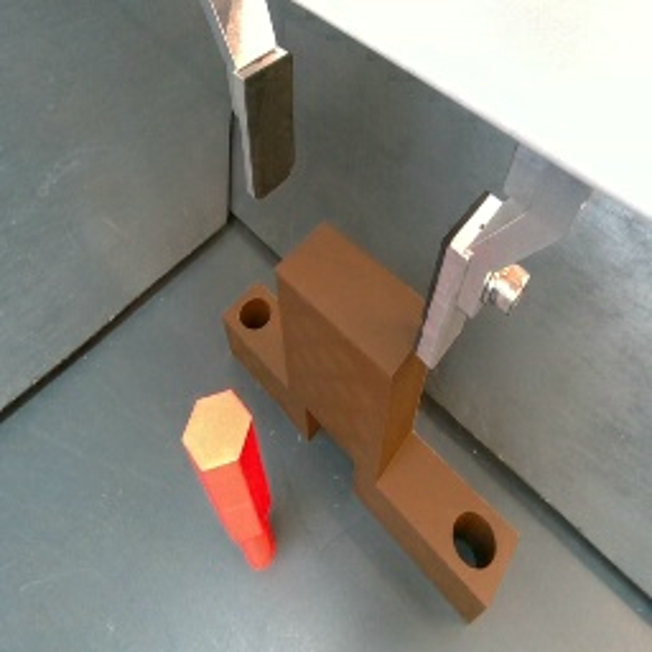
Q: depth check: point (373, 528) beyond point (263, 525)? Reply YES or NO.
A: YES
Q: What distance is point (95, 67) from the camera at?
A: Around 270 millimeters.
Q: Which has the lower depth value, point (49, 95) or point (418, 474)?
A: Point (418, 474) is closer.
